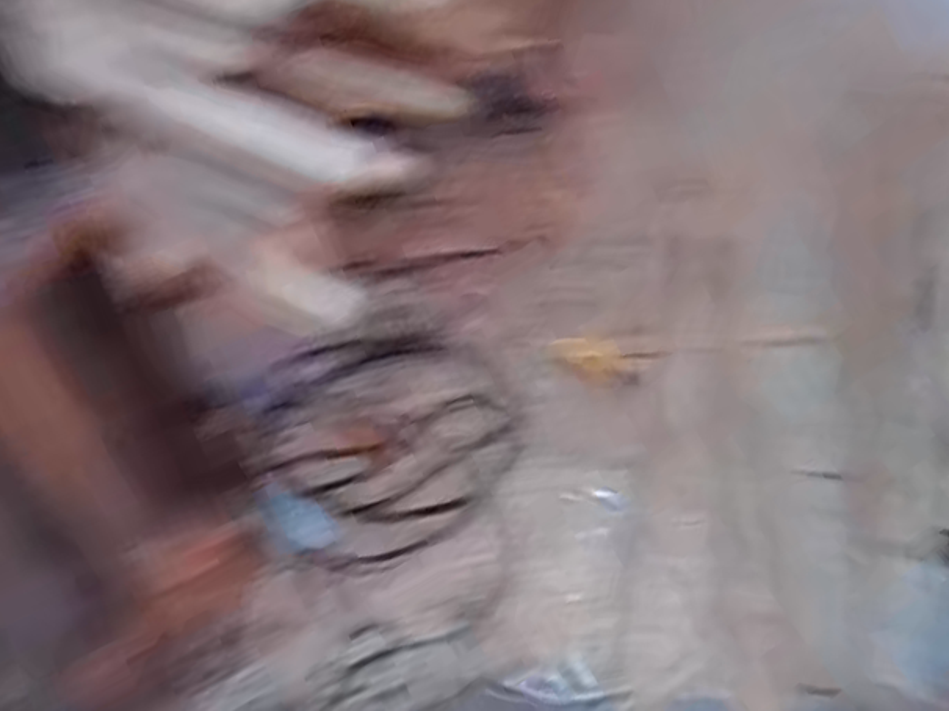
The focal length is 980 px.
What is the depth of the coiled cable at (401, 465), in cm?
147.2
